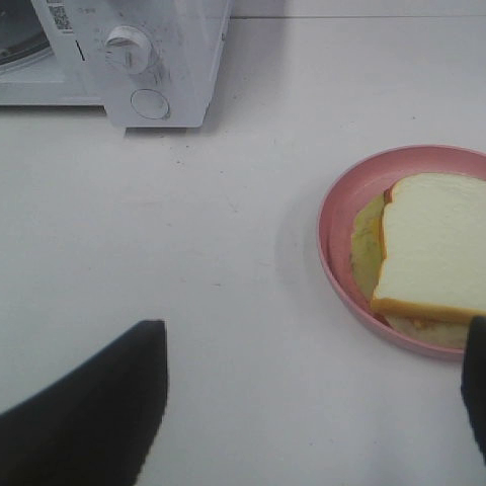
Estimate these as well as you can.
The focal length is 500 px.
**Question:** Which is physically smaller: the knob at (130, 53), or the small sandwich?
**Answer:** the knob

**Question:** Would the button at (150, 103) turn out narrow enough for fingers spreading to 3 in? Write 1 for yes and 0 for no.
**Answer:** 1

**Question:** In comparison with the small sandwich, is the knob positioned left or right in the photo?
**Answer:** left

